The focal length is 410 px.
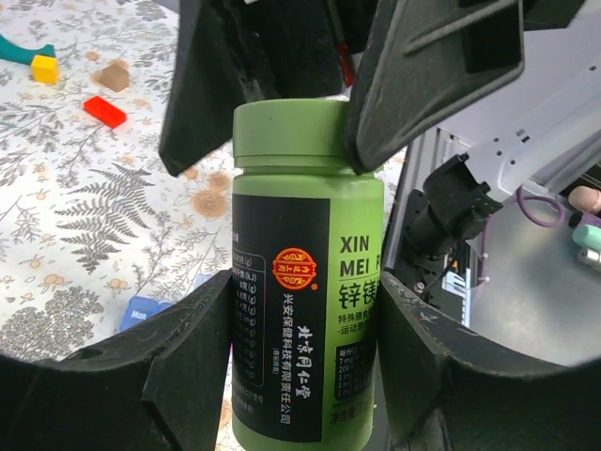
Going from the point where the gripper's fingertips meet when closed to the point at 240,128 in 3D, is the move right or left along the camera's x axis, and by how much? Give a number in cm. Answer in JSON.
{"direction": "left", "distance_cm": 1.9}

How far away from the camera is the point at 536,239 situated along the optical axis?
689 mm

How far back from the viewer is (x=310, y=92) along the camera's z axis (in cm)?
19.8

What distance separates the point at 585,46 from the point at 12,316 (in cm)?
83.2

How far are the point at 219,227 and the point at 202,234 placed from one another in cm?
2.4

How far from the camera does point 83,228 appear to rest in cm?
45.3

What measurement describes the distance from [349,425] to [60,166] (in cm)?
49.8

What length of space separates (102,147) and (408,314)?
0.527m

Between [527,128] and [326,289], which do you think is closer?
[326,289]

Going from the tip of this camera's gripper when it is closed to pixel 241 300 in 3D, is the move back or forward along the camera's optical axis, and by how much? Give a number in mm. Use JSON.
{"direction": "back", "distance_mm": 25}

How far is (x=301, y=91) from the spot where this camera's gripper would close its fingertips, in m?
0.101

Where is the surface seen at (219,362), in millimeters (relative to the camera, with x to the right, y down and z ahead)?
(-24, 41, 120)

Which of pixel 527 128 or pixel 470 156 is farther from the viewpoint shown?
pixel 470 156

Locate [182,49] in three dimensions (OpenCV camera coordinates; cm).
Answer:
(-4.8, -7.2, 16.6)

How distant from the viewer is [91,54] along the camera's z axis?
0.624 meters

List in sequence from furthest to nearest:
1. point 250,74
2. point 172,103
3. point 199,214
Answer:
point 199,214 > point 250,74 > point 172,103

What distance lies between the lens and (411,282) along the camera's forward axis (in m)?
0.537

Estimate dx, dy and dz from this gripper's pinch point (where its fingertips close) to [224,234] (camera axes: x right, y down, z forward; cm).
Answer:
(-9.5, -0.9, 35.6)

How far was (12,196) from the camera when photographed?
0.451 metres

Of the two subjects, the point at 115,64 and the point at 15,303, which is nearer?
the point at 15,303

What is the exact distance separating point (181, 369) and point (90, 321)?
367 mm

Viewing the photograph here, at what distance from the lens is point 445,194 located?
0.488 meters

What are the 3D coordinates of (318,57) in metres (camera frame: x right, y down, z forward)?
(0.008, -0.077, 0.185)

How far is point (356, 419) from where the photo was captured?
0.123m

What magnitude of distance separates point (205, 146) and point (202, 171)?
39.5 cm

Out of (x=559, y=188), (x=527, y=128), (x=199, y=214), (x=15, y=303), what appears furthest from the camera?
(x=559, y=188)

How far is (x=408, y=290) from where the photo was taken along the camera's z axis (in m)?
0.121
